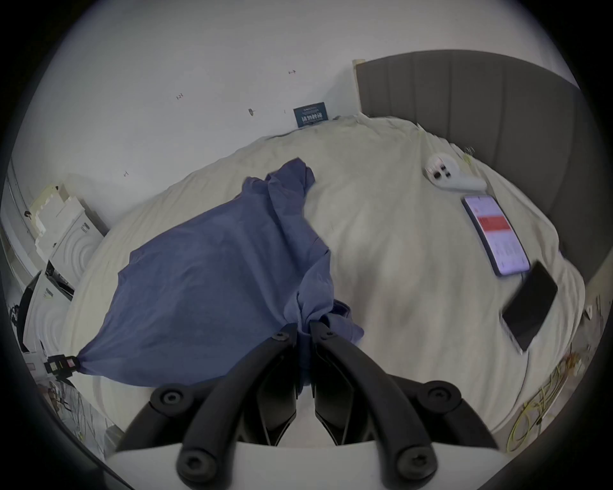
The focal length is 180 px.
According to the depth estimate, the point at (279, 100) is 762 mm from the camera.
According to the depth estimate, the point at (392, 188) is 291 mm from the camera.
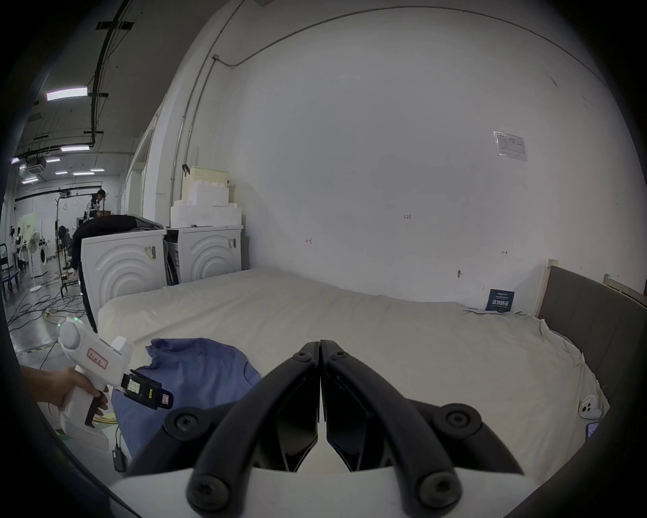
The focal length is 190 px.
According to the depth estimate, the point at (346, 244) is 1200 mm from the camera.
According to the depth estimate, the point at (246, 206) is 1598 mm from the camera.
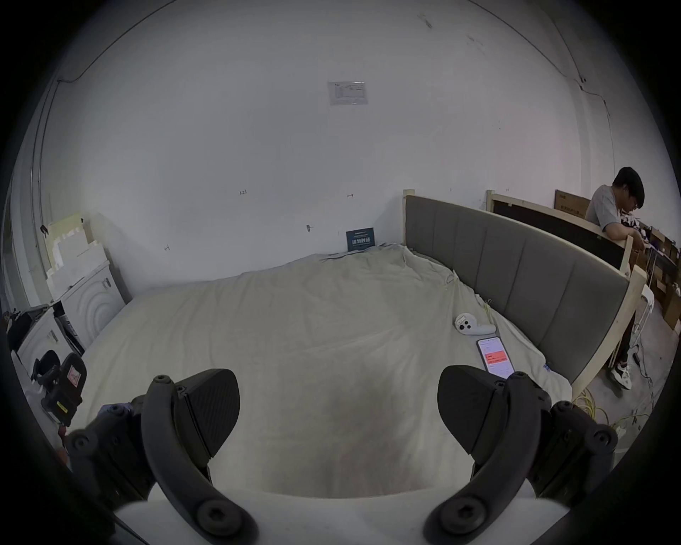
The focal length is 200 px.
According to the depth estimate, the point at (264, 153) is 933 mm from the camera.
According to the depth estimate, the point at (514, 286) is 445 mm from the camera.
